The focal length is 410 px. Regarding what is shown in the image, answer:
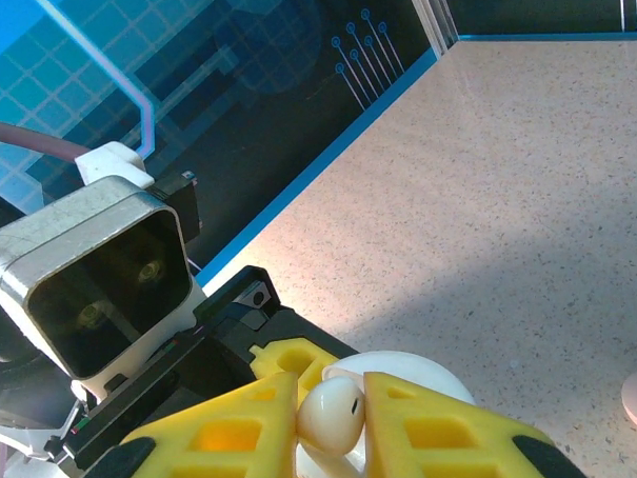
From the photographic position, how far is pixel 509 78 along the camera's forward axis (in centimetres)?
59.3

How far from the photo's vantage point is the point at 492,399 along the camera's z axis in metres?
0.34

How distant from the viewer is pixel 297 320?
147mm

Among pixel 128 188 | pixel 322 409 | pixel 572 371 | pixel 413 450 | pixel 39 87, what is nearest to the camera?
pixel 413 450

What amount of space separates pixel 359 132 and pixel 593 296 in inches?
19.70

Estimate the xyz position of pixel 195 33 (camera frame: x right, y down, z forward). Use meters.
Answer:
(-0.182, -0.305, 0.609)

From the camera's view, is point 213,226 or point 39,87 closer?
point 39,87

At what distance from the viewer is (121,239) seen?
10.2 centimetres

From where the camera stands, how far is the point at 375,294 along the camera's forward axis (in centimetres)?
47.8

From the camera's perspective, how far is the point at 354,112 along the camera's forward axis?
0.79m

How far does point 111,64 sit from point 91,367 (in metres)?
0.59

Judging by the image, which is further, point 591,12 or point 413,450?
point 591,12

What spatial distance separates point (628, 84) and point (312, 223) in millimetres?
432

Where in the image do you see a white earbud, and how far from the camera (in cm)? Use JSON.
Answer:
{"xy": [327, 415], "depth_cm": 8.3}

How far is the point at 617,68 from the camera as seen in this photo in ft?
1.60

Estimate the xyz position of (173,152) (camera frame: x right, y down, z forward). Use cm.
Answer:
(-23.1, -13.8, 65.7)

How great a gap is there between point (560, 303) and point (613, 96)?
27.9 centimetres

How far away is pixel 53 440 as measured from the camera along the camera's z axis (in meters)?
0.35
